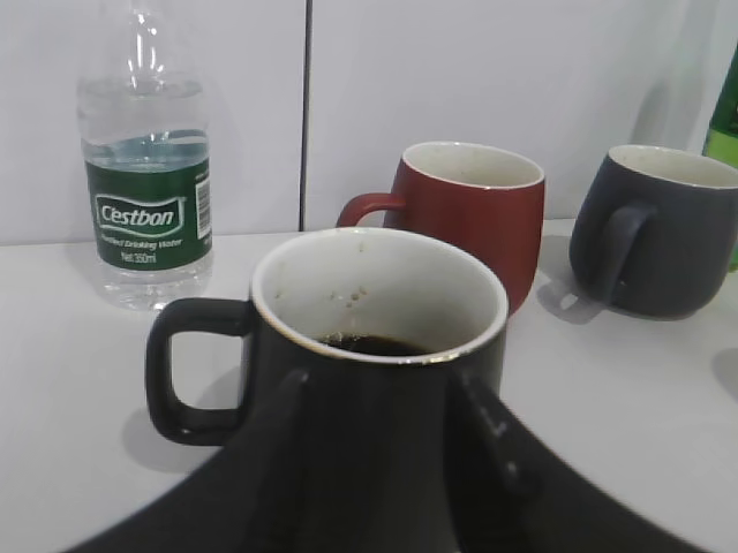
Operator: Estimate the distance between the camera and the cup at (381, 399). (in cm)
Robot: Maybe 14.5 cm.
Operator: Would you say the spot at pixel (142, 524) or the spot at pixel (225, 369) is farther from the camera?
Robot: The farther one is the spot at pixel (225, 369).
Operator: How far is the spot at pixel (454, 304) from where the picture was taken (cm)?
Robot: 19.4 cm.
